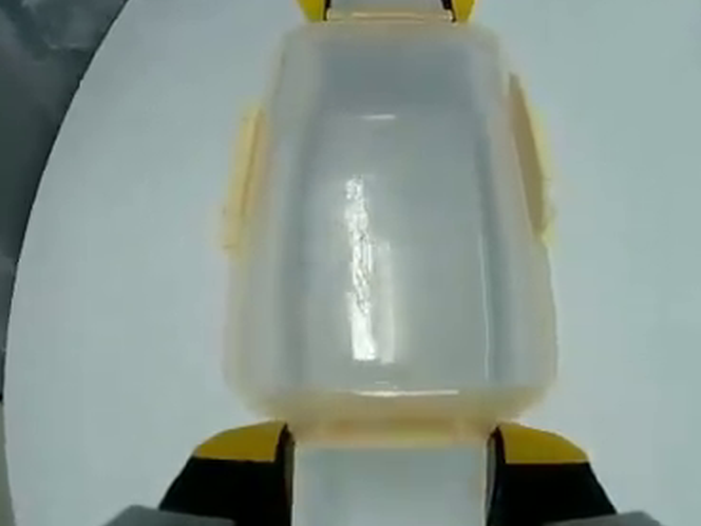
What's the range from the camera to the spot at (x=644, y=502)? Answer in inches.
5.7 in
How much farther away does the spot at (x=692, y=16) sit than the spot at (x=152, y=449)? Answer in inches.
2.5 in
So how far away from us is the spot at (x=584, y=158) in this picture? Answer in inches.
8.3 in
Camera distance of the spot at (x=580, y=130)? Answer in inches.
8.5 in
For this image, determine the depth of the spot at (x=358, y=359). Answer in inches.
6.8 in
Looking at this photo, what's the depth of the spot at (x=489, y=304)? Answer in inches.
7.1 in
